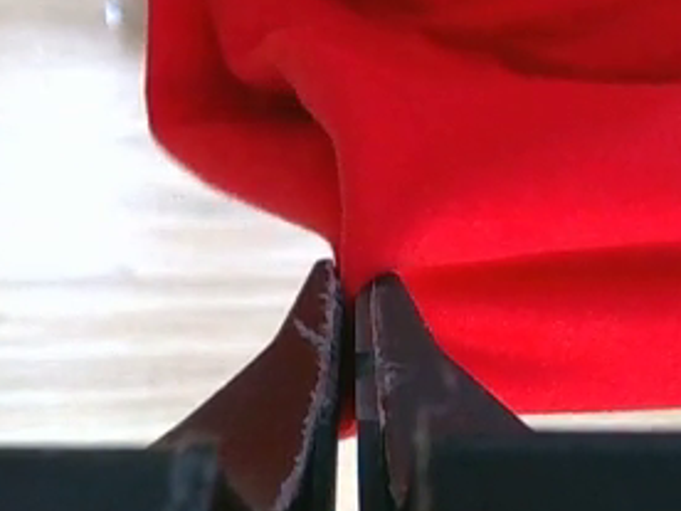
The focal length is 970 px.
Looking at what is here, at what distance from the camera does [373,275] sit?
0.489 feet

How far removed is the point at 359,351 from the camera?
11.1 centimetres

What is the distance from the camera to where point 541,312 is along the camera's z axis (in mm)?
181

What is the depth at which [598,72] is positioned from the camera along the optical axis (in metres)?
0.330

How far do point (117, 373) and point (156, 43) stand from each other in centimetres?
11.5

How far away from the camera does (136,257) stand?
0.316 meters

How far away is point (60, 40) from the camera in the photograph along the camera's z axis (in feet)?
0.916

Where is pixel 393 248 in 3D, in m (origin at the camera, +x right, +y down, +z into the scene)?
(0.009, -0.001, 0.157)

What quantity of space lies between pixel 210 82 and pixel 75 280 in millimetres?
81

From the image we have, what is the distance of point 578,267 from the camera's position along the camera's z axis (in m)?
0.185

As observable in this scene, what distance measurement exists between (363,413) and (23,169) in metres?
0.227

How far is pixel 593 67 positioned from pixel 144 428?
7.84 inches

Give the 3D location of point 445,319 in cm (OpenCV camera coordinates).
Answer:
(1.9, 1.1, 17.3)

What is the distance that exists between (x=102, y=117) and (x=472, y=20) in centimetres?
11.9

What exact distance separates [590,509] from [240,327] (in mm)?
309

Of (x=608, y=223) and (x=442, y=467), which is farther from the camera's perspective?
(x=608, y=223)

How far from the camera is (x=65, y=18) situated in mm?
277

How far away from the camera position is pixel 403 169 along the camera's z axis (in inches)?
6.42

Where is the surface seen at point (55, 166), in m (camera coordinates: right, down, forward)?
(-0.086, -0.027, 0.295)
